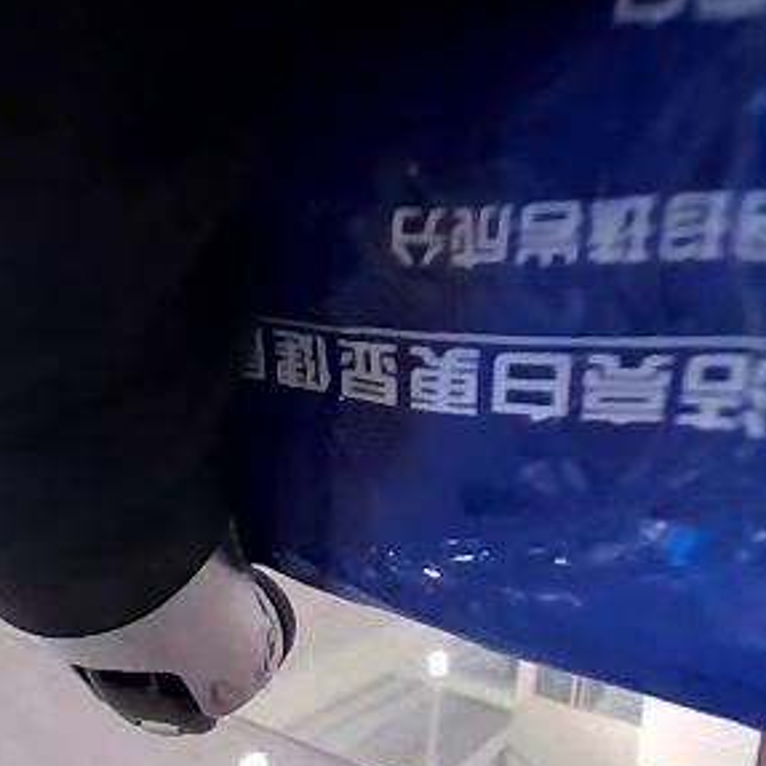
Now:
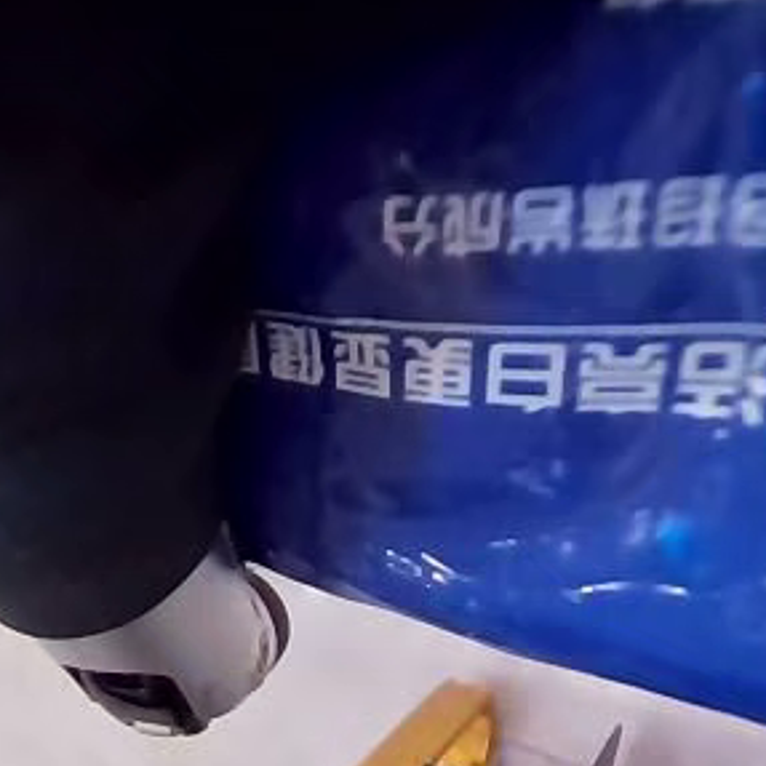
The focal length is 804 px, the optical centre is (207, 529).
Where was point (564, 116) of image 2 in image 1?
on the gripper
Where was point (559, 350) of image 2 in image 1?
moved
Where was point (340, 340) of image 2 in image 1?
moved
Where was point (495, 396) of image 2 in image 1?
moved
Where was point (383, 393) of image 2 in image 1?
moved
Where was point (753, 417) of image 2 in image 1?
moved
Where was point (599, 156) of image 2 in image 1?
on the gripper
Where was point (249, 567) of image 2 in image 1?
on the gripper
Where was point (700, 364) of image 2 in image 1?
moved
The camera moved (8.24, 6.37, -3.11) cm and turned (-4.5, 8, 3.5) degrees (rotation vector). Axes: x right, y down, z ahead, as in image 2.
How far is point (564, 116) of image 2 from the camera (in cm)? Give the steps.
In image 1: it moves with the camera, so can't triangulate
Estimated depth ≈ 5.8 cm
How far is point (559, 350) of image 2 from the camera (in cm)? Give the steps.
In image 1: it moved, so can't triangulate
Estimated depth ≈ 6.1 cm
